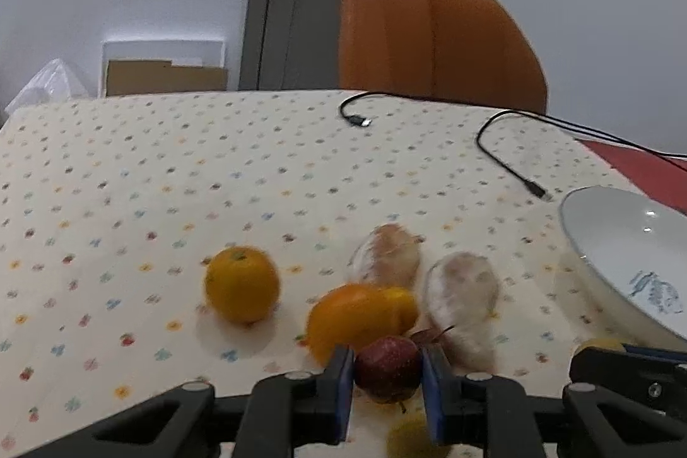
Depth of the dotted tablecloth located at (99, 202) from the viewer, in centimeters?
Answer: 28.5 cm
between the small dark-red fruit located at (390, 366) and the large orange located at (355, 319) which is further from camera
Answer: the large orange
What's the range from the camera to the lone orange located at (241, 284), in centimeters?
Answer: 21.6 cm
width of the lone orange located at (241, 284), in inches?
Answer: 1.5 in
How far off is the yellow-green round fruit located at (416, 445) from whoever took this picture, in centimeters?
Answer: 18.2 cm
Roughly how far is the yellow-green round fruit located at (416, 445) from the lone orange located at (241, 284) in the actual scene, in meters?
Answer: 0.109 m
